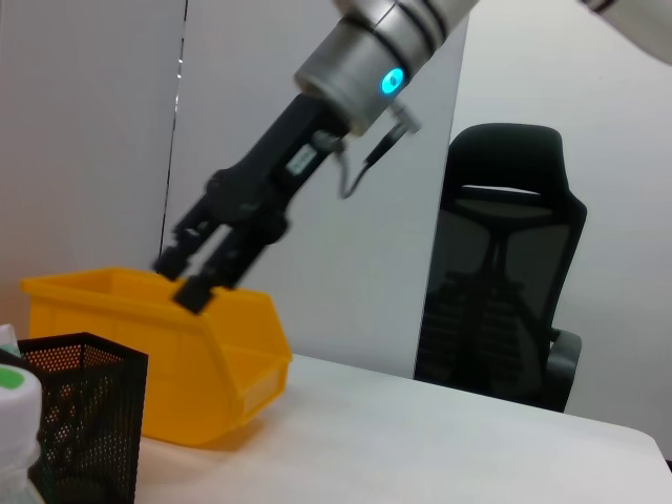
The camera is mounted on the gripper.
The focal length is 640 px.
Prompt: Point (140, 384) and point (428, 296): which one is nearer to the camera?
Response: point (140, 384)

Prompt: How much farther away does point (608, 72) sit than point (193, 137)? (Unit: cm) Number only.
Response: 148.0

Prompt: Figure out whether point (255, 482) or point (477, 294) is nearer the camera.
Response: point (255, 482)

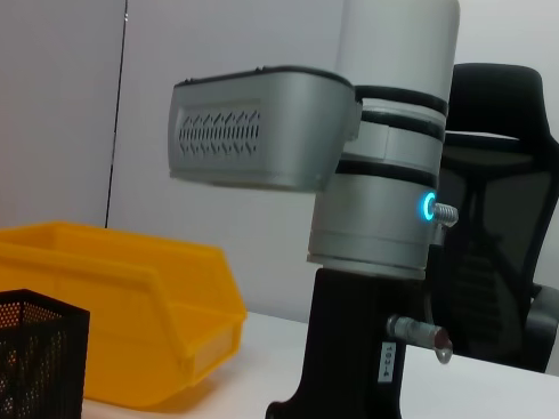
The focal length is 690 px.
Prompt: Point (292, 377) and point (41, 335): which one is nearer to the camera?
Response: point (41, 335)

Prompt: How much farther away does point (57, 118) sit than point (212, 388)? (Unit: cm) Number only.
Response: 16.8

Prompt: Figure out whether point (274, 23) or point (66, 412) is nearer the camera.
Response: point (66, 412)

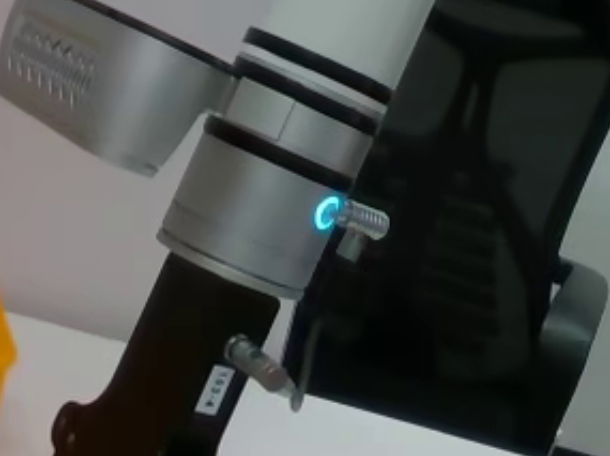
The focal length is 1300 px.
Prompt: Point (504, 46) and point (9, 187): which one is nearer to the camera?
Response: point (9, 187)

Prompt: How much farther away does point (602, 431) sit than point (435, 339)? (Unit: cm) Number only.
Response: 90.9

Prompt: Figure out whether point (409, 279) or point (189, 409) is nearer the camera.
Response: point (189, 409)

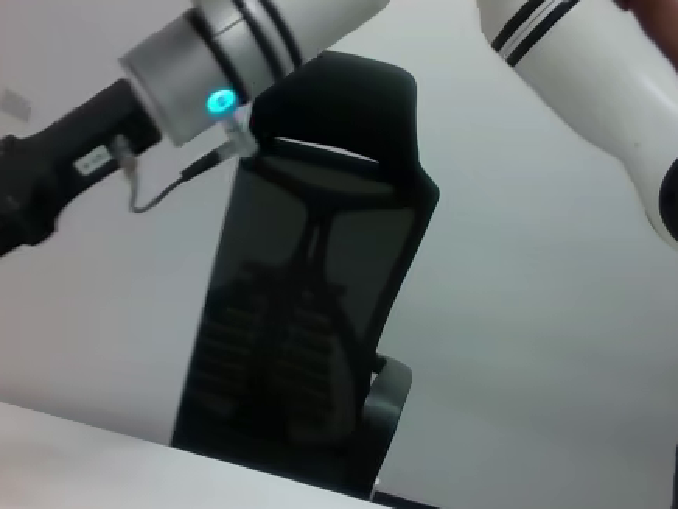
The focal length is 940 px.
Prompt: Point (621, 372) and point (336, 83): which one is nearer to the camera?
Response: point (336, 83)

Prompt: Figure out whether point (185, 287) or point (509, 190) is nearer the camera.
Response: point (185, 287)

